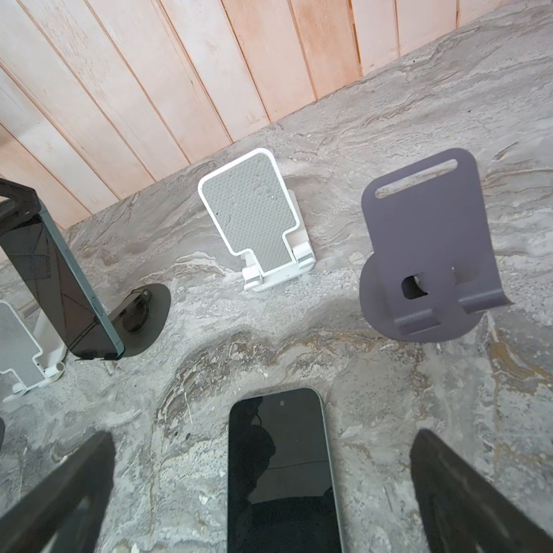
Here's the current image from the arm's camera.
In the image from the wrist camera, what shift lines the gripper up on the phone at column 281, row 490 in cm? 1.4 right; 11.2 down
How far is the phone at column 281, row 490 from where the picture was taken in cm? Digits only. 19.1
